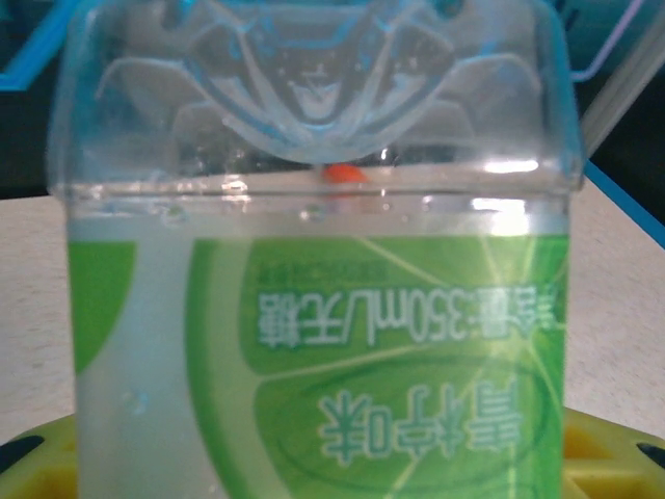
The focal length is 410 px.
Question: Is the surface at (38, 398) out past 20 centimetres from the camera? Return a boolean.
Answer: True

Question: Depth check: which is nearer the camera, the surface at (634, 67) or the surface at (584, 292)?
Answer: The surface at (584, 292).

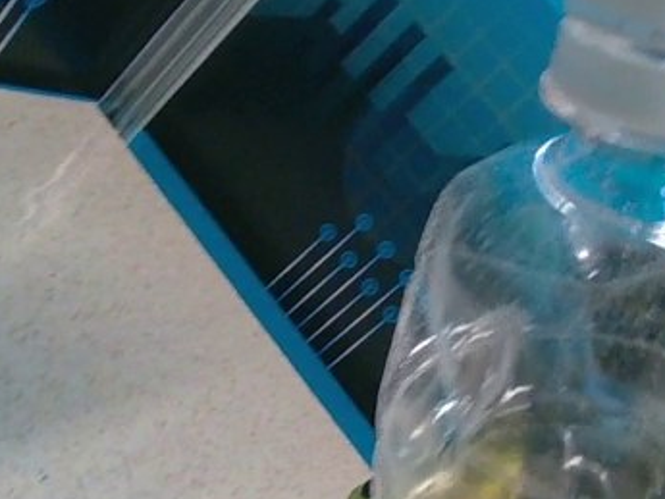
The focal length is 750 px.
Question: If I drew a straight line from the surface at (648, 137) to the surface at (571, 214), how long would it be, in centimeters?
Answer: 1.4 centimetres.

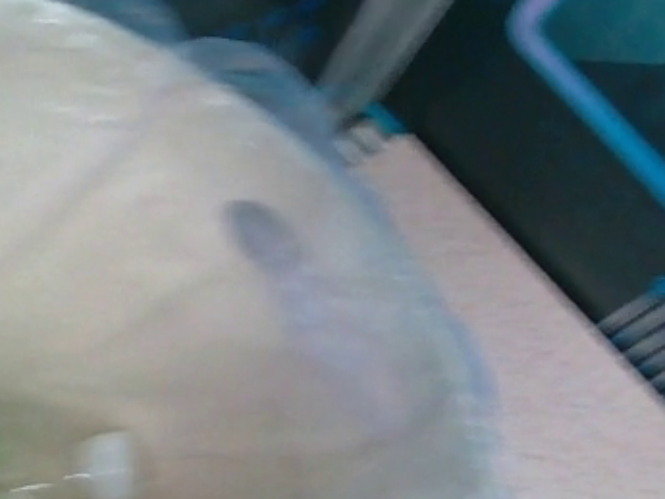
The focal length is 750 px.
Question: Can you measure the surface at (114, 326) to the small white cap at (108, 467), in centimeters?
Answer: 9.9 centimetres.

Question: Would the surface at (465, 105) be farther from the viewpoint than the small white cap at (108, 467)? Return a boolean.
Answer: True

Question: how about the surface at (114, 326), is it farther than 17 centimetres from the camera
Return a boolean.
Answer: True

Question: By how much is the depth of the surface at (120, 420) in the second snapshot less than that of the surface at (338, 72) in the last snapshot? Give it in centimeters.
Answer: 12.8 centimetres.

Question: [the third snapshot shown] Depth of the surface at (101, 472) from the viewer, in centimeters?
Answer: 35.8 centimetres.

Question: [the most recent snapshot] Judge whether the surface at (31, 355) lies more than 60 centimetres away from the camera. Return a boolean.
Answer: False

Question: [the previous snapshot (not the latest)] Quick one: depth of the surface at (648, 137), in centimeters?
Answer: 7.4 centimetres.

